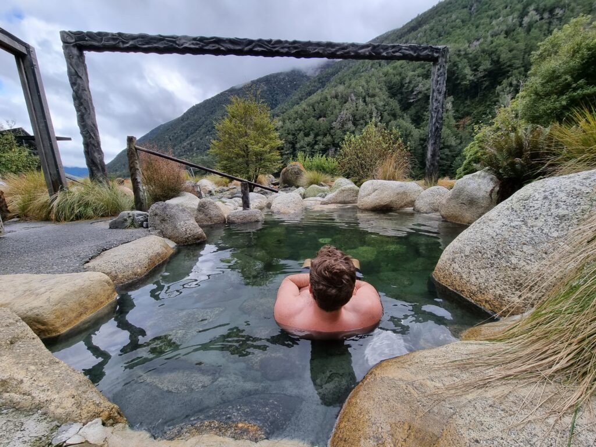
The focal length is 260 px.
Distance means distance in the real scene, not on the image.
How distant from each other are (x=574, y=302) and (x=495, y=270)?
134 cm

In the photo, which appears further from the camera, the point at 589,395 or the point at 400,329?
the point at 400,329

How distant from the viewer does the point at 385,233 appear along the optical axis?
523 cm

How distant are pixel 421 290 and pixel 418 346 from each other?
3.37ft

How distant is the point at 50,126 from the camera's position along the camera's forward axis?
594 cm

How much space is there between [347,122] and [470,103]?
73.9 feet

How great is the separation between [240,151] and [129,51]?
10972mm

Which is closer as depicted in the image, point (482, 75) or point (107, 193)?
point (107, 193)

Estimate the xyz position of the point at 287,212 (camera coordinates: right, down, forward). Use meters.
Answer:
(-0.33, -0.37, 8.41)

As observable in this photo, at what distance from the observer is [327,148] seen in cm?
2909

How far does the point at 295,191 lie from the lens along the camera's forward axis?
454 inches

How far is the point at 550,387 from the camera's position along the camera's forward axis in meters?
0.96

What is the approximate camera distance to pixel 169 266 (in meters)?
3.68

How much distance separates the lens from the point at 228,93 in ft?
257

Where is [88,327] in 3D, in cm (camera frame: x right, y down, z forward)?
(-178, 89, 222)

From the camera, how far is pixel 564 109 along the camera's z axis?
22.4ft

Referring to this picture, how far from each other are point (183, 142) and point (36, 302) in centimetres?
6745

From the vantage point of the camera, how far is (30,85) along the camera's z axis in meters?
5.64

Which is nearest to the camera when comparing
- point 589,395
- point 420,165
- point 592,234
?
point 589,395

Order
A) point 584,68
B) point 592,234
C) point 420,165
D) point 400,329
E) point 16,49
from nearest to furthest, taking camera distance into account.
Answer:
point 592,234, point 400,329, point 16,49, point 584,68, point 420,165

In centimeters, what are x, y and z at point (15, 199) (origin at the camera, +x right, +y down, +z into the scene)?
(-746, -64, 688)

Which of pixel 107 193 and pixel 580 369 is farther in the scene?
pixel 107 193

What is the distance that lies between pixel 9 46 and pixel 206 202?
472 centimetres
